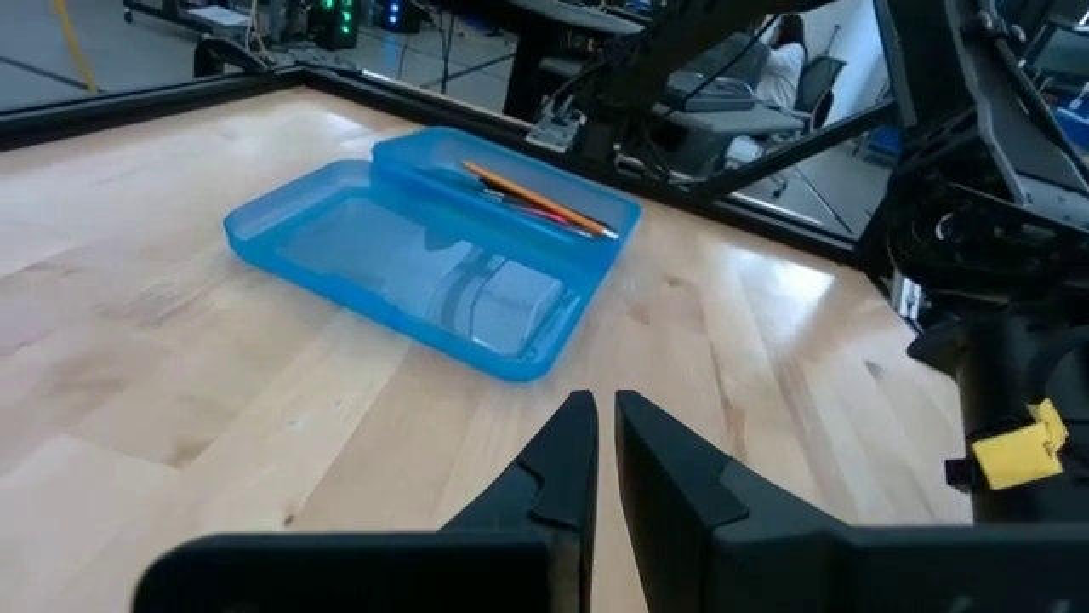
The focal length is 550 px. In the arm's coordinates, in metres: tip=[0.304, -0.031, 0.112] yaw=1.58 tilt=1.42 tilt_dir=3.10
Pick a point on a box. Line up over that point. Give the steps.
Box: pixel (427, 256)
Where the gripper would land: below the picture
Gap right in the picture: about -0.064 m
Gap up in the picture: about 0.274 m
Picture right, in the arm's axes = (cos(yaw), sin(yaw)) = (cos(1.58), sin(1.58)) = (-0.009, 1.000)
Picture up, in the arm's axes = (-sin(yaw), cos(yaw)) = (-1.000, -0.009)
Move = gap right * picture right + gap up * picture up = -0.064 * (-0.009, 1.000) + 0.274 * (-1.000, -0.009) = (-0.273, -0.066) m
Target = tip + move = (0.304, -0.031) + (-0.273, -0.066) = (0.031, -0.097) m
Distance to move = sqrt((-0.273)^2 + (-0.066)^2) = 0.281 m
Lined up before the move (within 0.02 m)? 0.281 >= 0.02, so no
